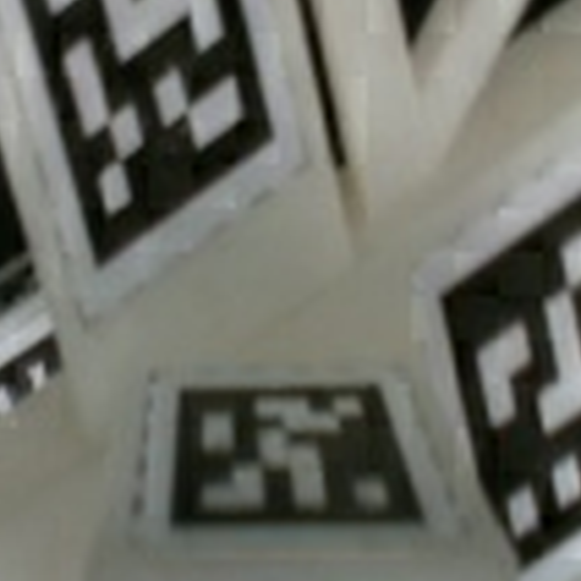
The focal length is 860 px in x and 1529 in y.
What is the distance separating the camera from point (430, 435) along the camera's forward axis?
3.08 inches

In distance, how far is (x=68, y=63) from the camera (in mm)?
86

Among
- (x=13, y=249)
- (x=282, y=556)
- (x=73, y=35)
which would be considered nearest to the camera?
(x=282, y=556)

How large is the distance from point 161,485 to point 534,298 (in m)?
0.043

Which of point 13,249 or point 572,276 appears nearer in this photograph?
point 572,276

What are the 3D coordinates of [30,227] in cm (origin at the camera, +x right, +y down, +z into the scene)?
(-2.7, -0.4, 8.8)

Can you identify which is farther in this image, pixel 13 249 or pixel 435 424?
pixel 13 249

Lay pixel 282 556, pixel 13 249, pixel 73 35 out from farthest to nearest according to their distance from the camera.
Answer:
pixel 13 249
pixel 73 35
pixel 282 556

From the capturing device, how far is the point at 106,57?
86mm

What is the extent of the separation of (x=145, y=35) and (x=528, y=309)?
4.3cm

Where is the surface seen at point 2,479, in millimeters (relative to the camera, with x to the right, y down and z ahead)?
(-33, 12, 98)

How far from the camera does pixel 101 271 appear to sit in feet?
0.293

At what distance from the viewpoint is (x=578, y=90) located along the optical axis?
0.302 feet

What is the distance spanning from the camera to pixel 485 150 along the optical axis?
9.4 centimetres

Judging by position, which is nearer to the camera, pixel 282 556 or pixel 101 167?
pixel 282 556

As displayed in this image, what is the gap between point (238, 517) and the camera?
0.223 ft

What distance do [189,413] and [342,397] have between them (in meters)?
0.015

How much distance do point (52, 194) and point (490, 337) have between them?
0.047 m

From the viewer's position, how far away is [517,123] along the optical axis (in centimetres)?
9.4

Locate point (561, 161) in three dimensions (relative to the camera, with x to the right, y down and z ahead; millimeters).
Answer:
(28, -7, 91)

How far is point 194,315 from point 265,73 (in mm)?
16

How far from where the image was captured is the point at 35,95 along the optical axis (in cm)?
8.6
